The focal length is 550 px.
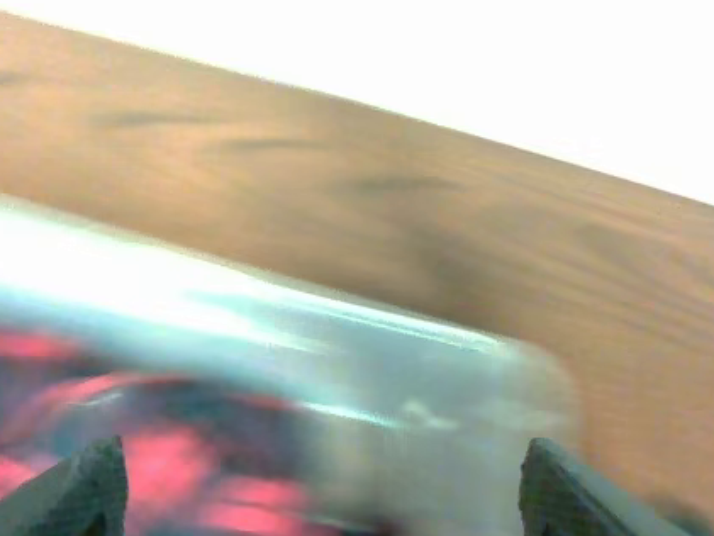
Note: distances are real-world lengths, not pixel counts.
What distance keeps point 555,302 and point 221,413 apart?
0.918 feet

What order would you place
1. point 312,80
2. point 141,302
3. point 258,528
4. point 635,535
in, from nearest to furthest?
1. point 635,535
2. point 258,528
3. point 141,302
4. point 312,80

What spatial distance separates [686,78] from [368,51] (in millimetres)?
239

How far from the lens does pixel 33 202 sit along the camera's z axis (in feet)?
1.305

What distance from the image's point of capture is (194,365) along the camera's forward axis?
368 mm

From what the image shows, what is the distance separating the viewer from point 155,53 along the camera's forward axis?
489mm

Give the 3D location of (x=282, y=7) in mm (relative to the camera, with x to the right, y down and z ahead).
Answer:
(-55, -191, 403)

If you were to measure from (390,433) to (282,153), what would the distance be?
246 mm

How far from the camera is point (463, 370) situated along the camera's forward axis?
413 millimetres

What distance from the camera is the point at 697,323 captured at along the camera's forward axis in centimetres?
48.2

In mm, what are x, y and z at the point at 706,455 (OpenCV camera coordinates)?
(263, 142, 425)

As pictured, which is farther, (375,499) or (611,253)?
(611,253)

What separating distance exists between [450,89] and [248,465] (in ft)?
1.056

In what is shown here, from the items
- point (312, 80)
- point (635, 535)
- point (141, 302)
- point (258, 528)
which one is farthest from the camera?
point (312, 80)

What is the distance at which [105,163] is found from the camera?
0.426 metres

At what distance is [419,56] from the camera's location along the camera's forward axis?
42.2cm

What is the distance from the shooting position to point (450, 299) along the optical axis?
1.441 ft

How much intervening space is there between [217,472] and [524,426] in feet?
0.718

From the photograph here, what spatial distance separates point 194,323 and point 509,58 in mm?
302

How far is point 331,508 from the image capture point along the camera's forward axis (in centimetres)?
34.6

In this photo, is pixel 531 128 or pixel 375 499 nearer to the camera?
pixel 375 499

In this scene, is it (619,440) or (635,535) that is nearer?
(635,535)

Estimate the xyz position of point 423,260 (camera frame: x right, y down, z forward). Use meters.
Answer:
(0.053, -0.006, 0.451)
